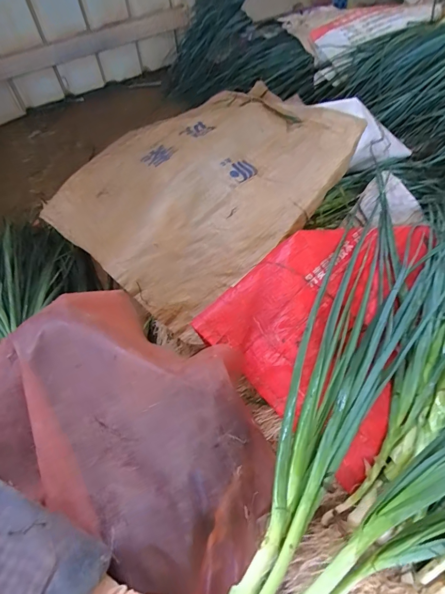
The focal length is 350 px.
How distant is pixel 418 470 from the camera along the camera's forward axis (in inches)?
14.29

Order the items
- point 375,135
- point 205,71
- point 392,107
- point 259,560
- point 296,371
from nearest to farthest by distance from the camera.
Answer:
point 259,560 → point 296,371 → point 375,135 → point 392,107 → point 205,71

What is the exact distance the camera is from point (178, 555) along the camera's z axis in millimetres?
302

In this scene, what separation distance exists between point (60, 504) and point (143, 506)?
73 mm

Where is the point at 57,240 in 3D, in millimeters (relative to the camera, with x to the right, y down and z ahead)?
(-408, -138, 867)

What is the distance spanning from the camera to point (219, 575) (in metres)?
0.32

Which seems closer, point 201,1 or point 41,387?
point 41,387

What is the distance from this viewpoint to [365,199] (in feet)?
2.19

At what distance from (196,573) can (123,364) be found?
0.656 feet

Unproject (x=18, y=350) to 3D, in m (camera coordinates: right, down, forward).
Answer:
(-0.215, 0.057, 0.371)

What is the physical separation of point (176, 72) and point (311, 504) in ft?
5.31

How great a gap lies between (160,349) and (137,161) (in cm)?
39.1

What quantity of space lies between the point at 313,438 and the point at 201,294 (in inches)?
12.63

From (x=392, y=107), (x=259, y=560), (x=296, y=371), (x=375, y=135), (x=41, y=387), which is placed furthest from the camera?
(x=392, y=107)

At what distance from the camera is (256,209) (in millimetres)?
613

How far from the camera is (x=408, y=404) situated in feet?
1.51

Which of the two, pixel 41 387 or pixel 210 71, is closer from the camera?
pixel 41 387

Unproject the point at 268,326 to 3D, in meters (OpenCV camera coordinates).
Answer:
(0.068, 0.043, 0.521)

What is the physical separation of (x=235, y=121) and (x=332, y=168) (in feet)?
0.82

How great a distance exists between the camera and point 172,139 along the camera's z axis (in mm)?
733

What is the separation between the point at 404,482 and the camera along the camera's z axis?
1.158 ft

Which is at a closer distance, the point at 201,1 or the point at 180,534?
the point at 180,534

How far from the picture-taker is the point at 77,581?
24.2 centimetres
